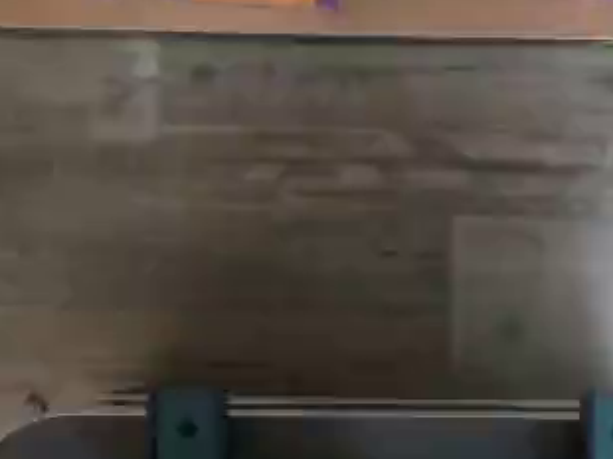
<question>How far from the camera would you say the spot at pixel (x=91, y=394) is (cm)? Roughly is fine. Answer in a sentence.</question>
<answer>From the lens, the spot at pixel (x=91, y=394) is about 101cm away.</answer>
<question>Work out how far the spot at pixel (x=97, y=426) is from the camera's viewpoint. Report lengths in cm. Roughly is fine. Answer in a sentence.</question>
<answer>Relative to the camera, the spot at pixel (x=97, y=426) sits at a depth of 68cm.</answer>
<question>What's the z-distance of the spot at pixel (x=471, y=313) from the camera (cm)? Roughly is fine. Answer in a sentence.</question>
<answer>The distance between the camera and the spot at pixel (x=471, y=313) comes out to 100cm.</answer>
